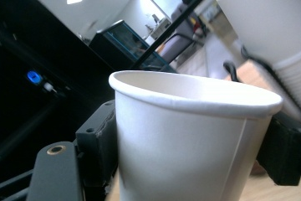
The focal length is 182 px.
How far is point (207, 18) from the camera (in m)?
1.37
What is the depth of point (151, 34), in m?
4.46
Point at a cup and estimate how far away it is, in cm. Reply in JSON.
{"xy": [189, 138], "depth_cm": 5.6}
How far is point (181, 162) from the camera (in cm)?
6.0
